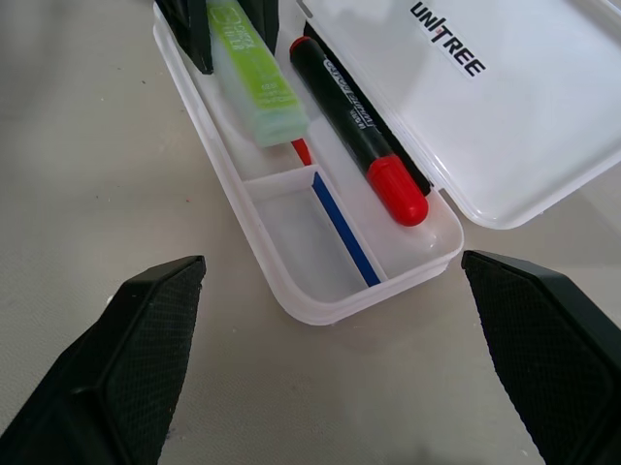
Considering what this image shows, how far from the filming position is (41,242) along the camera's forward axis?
0.142 meters

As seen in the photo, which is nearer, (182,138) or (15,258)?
(15,258)

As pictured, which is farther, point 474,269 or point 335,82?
point 335,82

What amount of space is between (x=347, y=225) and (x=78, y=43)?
0.169 m

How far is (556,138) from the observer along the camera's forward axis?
0.143 metres

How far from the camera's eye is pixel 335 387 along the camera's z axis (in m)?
0.133

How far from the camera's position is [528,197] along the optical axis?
0.484 ft

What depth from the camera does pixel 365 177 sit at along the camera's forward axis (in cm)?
18.1

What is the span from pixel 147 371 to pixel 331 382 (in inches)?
3.22

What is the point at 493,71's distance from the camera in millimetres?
158

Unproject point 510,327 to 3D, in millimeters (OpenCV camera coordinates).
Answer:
(43, 20, 80)

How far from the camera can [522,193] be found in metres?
0.149

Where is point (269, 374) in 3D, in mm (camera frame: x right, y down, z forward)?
(-12, 49, 132)

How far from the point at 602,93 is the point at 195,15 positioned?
16.1 cm

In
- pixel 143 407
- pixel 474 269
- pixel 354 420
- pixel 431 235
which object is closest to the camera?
pixel 143 407

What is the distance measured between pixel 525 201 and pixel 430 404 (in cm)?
8.5

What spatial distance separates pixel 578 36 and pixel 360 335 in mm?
138

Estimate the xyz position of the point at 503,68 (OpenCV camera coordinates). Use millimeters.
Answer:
(81, -68, 156)

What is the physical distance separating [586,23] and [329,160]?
110mm

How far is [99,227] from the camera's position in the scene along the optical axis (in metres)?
0.150

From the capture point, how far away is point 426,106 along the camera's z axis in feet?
0.582

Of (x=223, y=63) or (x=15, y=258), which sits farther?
(x=223, y=63)

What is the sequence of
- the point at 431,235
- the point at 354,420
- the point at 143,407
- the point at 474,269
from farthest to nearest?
the point at 431,235
the point at 354,420
the point at 474,269
the point at 143,407
